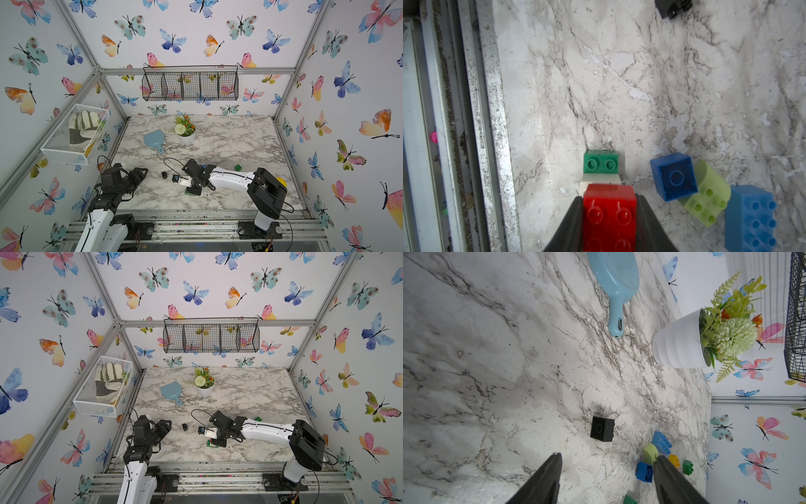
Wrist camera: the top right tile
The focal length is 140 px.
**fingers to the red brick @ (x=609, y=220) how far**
I'd put it at 0.018 m.

